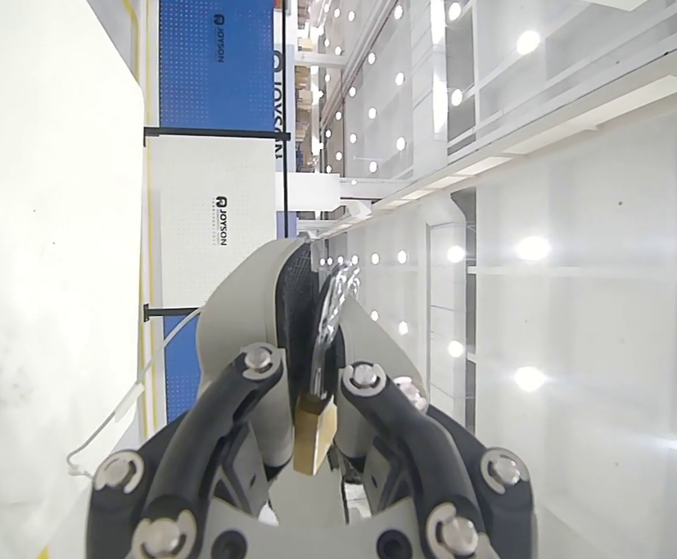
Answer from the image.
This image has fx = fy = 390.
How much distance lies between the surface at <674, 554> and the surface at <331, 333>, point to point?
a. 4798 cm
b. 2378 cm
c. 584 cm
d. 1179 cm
c.
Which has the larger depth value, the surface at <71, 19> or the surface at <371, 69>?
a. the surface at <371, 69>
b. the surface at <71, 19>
a.
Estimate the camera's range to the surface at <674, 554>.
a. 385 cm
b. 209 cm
a.
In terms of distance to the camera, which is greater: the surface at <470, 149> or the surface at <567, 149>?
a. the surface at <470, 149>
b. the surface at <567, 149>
a.
